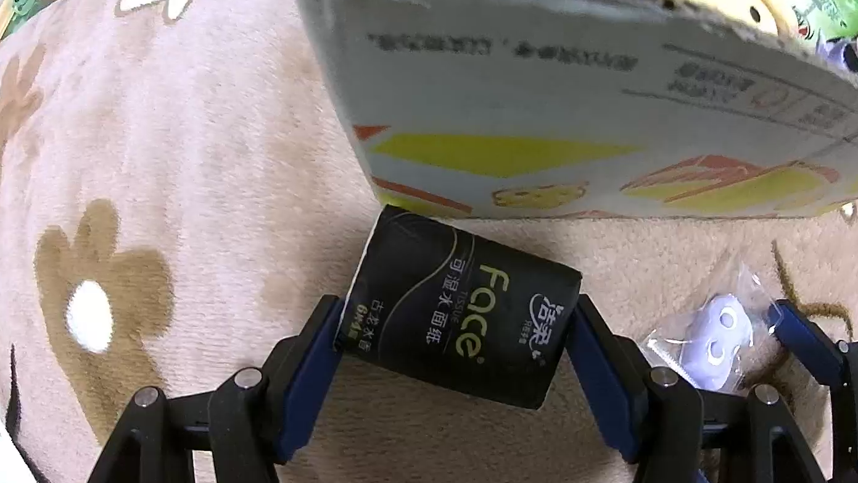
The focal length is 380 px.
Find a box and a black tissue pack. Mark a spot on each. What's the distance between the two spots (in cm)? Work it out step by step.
Box: at (583, 96), depth ≈ 5.4 cm
Black tissue pack: at (461, 312), depth ≈ 9.8 cm
Gap in the image plane ≈ 4.9 cm
Depth gap = 9.8 - 5.4 = 4.4 cm
Total distance = sqrt(gap in the image plane^2 + depth gap^2) = sqrt(4.9^2 + 4.4^2) = 6.6 cm
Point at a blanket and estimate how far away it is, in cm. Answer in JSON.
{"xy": [183, 170], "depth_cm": 13.3}
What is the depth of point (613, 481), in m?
0.109
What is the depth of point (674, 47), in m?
0.040
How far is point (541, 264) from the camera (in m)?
0.104
